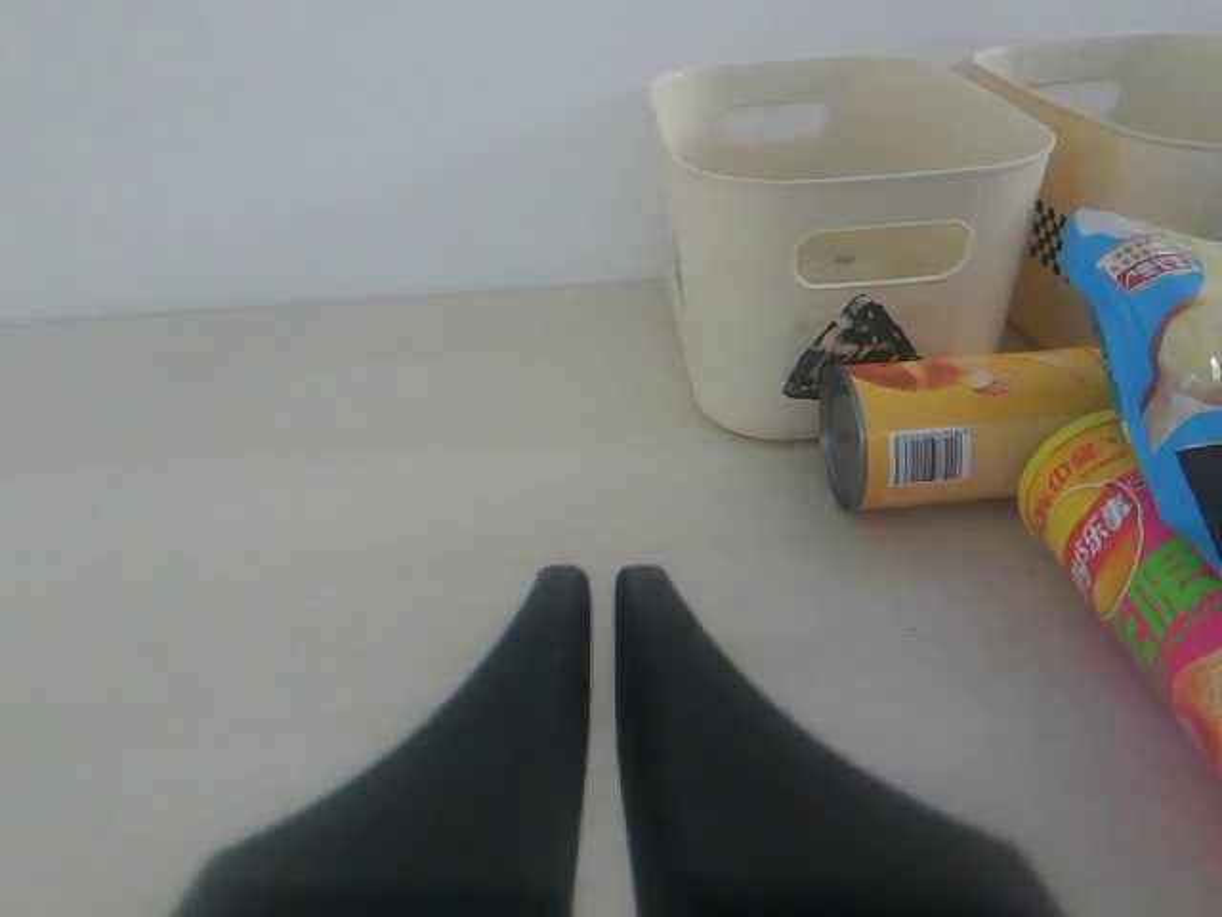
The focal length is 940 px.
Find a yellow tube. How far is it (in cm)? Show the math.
Location: (974, 449)
Edge pixels: (821, 441), (1078, 419)
Apparent span = sqrt((1078 - 821)**2 + (441 - 419)**2) = 258 px
Physical span ~ 11.4 cm
Distance = focal length * physical span / apparent span = 940 * 11.4 / 258 = 41.5 cm
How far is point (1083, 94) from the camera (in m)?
0.629
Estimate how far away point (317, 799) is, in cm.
32.8
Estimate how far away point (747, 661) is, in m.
0.373
